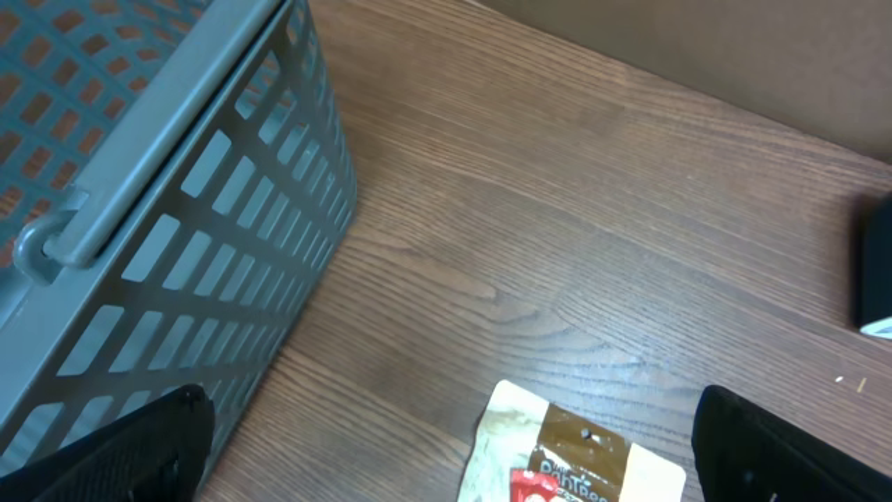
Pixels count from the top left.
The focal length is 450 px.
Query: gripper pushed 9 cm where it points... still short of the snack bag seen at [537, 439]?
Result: Yes
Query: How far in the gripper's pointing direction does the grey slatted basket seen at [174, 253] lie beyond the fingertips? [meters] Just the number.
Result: 0.086
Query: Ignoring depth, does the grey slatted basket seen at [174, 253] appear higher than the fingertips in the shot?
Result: Yes
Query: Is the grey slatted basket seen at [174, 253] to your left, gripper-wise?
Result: Yes
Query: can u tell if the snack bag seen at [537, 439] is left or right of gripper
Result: right
